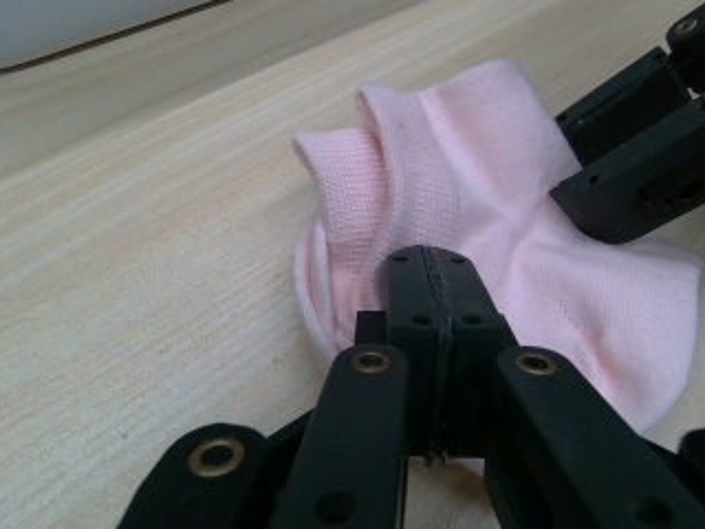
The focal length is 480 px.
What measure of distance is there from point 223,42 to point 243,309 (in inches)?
4.31

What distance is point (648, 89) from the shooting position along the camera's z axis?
0.117 meters

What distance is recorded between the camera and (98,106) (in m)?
0.155

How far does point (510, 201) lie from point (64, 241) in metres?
0.113

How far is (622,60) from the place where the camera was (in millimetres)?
188

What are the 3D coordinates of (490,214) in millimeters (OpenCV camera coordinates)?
(32, -11, 108)

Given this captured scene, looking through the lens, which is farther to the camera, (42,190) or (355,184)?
(42,190)

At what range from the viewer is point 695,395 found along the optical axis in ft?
0.369

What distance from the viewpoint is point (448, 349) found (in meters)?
0.068

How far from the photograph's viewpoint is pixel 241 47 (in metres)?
0.175

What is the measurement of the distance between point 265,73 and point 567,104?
0.109 meters

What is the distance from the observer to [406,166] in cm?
9.8

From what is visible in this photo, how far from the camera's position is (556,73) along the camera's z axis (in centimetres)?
18.0

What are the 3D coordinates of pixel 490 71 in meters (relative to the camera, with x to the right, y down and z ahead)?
(0.034, -0.047, 0.114)

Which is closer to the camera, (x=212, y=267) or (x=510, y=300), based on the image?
(x=510, y=300)

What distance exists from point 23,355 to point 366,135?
9.1cm

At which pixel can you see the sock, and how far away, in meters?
(490, 210), 0.109 meters
